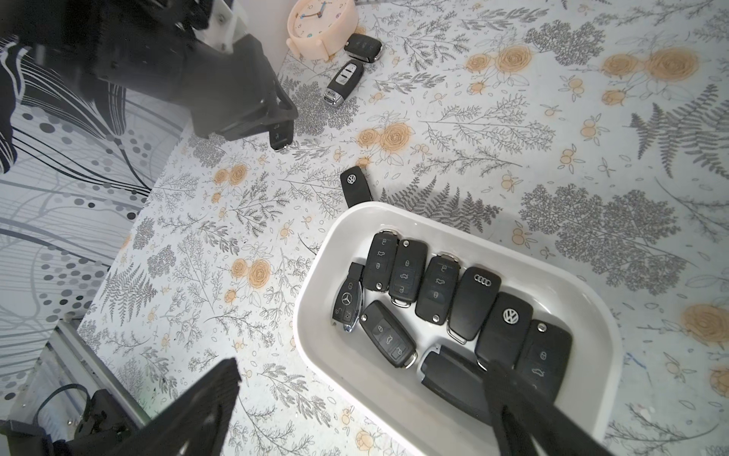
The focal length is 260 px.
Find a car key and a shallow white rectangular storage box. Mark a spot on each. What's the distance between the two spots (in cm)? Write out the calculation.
Car key: pixel (383, 328), depth ~ 27.0 cm
Shallow white rectangular storage box: pixel (383, 390), depth ~ 25.5 cm
Offset in the image plane ~ 5.2 cm
Depth offset = 27.0 - 25.5 = 1.5 cm
Distance = sqrt(offset in the image plane**2 + depth offset**2) = sqrt(5.2**2 + 1.5**2) = 5.4 cm
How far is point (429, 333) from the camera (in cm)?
26.9
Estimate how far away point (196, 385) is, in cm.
7.8
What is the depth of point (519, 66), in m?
0.32
